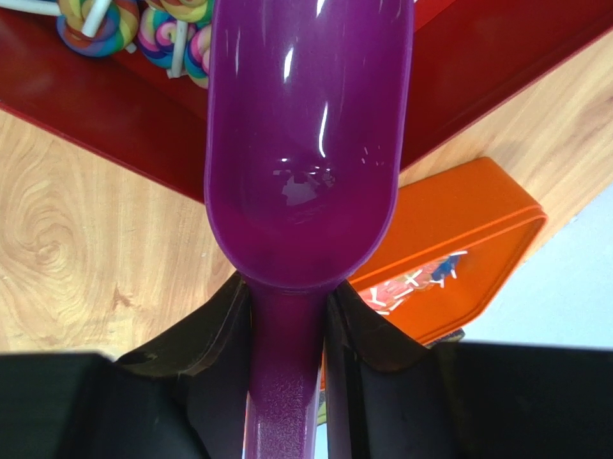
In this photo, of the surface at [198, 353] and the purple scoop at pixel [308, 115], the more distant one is the purple scoop at pixel [308, 115].
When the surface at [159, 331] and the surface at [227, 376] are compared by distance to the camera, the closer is the surface at [227, 376].
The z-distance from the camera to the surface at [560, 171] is 38.7 cm.
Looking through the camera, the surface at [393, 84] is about 10.5 cm away.
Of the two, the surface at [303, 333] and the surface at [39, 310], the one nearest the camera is the surface at [303, 333].
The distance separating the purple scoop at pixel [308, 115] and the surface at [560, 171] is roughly 36.7 cm.
